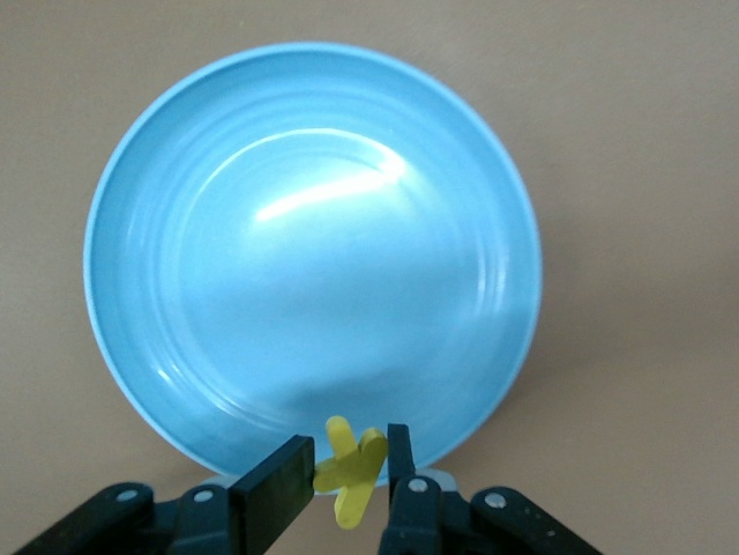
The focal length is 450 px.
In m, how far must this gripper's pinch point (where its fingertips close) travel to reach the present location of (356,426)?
0.060

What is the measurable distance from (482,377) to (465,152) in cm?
10.3

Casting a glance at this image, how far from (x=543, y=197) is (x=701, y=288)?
0.314ft

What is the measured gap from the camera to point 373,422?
8.74 inches

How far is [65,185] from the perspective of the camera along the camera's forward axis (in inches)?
8.33

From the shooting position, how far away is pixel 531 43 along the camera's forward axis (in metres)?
0.207

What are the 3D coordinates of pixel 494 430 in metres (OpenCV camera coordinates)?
(0.064, 0.078, 0.234)

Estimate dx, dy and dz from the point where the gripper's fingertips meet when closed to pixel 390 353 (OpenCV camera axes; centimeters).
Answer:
(1.9, -2.8, 5.6)

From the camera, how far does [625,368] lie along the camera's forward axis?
0.231 m

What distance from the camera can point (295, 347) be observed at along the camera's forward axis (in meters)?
0.219

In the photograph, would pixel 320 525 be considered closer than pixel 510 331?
No

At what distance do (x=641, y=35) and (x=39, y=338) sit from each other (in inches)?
12.83

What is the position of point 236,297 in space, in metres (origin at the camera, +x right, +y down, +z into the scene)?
(-0.065, 0.007, 0.214)

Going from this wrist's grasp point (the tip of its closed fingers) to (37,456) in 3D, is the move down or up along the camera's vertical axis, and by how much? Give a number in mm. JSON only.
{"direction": "down", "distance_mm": 28}

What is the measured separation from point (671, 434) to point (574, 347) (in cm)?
7.4

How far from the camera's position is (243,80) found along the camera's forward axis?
0.189 meters

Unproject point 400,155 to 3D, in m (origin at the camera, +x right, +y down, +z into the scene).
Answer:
(0.012, -0.058, 0.204)

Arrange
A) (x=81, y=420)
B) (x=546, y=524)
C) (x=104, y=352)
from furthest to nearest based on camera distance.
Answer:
(x=81, y=420) → (x=104, y=352) → (x=546, y=524)

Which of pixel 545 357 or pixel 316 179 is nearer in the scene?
pixel 316 179

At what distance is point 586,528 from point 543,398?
0.266ft

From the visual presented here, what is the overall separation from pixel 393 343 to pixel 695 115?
18.3 cm

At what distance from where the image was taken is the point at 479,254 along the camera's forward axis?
209 mm

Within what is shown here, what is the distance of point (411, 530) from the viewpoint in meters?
0.093

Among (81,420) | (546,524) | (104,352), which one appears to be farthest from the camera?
(81,420)

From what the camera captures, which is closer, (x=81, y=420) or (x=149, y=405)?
(x=149, y=405)

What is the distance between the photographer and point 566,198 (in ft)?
0.716

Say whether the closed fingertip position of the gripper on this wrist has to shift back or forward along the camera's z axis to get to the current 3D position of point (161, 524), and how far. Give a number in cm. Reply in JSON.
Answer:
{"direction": "back", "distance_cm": 6.2}
